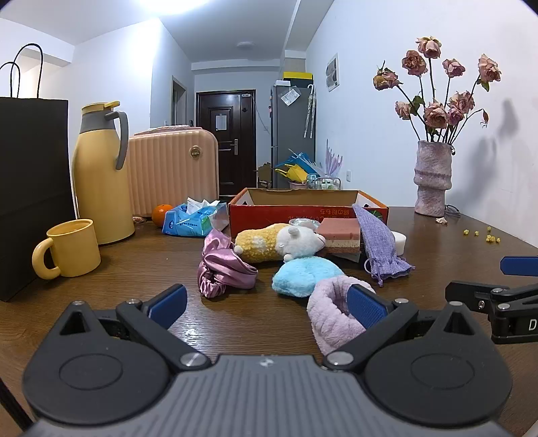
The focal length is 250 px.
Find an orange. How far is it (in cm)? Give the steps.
Pixel: (159, 211)
Edge pixels: (154, 224), (165, 204)
Span in the image = sqrt((165 - 154)^2 + (224 - 204)^2) = 23 px
True span: about 5.5 cm
Depth = focal length * true span / span in the image = 250 * 5.5 / 23 = 59.8 cm
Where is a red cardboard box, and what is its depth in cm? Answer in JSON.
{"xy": [256, 208], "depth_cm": 49.0}
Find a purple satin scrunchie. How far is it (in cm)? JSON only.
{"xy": [221, 267], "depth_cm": 31.1}
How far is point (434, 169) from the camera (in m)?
0.639
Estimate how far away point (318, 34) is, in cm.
243.4
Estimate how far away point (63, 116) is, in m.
0.353
